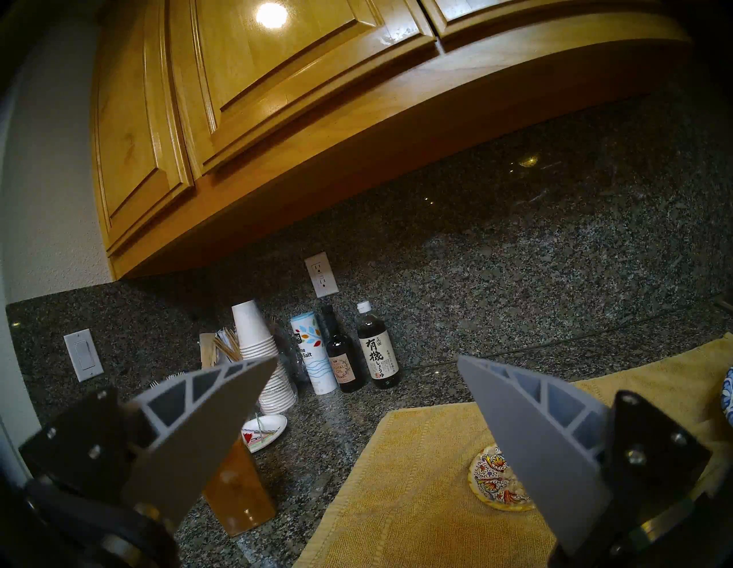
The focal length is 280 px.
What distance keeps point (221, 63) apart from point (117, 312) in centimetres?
64.3

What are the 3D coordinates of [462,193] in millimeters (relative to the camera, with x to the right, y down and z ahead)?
(207, -195, 581)

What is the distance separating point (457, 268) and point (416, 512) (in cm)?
46.6

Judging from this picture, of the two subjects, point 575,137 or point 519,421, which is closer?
point 519,421

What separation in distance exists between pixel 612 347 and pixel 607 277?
5.72 inches

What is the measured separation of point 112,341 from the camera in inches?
23.77

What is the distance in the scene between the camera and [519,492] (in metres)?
0.250

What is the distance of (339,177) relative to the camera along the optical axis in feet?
1.672

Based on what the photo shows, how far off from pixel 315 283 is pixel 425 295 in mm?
293

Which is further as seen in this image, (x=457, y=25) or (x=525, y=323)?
(x=525, y=323)

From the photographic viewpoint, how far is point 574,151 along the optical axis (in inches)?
19.16

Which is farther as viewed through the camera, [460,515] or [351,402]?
[351,402]

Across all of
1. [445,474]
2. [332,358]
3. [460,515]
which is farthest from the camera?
[332,358]

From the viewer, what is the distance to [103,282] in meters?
0.611

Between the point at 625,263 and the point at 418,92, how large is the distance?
529mm

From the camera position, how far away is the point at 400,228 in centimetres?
64.2

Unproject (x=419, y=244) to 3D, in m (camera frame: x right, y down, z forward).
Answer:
(0.124, -0.094, 0.632)

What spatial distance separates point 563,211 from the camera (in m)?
0.518

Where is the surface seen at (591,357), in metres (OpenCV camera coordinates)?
(0.418, 0.134, 0.461)

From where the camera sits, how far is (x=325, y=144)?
380 mm

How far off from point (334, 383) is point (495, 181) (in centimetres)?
60.5

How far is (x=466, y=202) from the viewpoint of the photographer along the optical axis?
0.581m

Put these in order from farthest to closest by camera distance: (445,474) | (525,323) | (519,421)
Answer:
(525,323)
(445,474)
(519,421)
